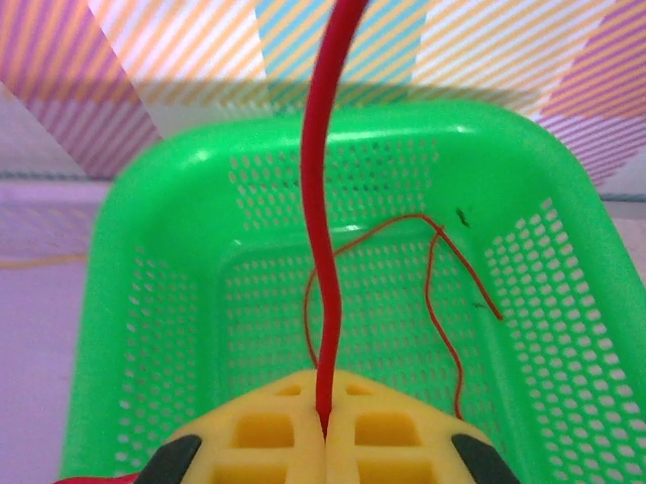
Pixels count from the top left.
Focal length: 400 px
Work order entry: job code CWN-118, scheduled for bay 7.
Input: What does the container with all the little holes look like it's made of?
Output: It looks like it is made of plastic.
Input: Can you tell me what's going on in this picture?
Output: A yellow gripper holds a red cord above a green perforated basket that has thin red cord lying in it, with a colorful striped and checked pattern behind.
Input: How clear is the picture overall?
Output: It is brightly lit but rather soft and grainy, with the background a bit blurry.
Input: Are the camera and the green basket at (152,202) separated by more than 20 in? True or false?
Output: False
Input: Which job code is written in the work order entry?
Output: CWN-118
Input: How far is the spot at (422,47) from me, looking through this camera in inches? Roughly is fine.
Output: Around 9 in
